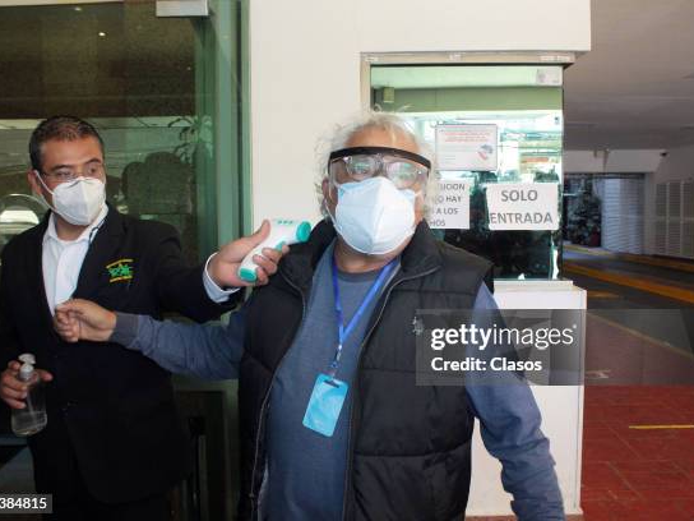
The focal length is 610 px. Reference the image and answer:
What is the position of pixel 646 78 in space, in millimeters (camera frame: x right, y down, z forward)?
(4282, -2602, 8681)

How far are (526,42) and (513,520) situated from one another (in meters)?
2.62

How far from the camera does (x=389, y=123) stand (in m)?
1.64

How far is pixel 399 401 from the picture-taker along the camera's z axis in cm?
144

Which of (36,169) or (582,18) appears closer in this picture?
(36,169)

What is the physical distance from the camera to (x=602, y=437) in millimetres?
4883

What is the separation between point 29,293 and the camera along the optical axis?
190cm

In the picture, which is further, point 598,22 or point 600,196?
point 600,196

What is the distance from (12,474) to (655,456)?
4.19 metres

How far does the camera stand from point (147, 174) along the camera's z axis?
2.82 metres

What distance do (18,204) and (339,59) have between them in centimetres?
163

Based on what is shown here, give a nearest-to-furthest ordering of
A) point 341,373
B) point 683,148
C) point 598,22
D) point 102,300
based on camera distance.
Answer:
point 341,373 < point 102,300 < point 598,22 < point 683,148

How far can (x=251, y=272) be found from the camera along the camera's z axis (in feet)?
5.25

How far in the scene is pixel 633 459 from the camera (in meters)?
4.43

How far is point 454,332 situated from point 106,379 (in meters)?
1.15

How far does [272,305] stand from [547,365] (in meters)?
1.78

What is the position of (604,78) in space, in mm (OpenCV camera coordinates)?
(3663, -2591, 8641)

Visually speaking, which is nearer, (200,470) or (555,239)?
(200,470)

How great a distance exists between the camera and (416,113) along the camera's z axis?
3399 mm

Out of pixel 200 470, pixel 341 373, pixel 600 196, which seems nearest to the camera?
pixel 341 373

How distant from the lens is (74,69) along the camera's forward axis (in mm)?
2788

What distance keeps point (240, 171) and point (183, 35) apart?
2.24ft

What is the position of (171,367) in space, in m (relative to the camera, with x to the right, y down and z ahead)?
(-0.52, 0.32, 1.80)
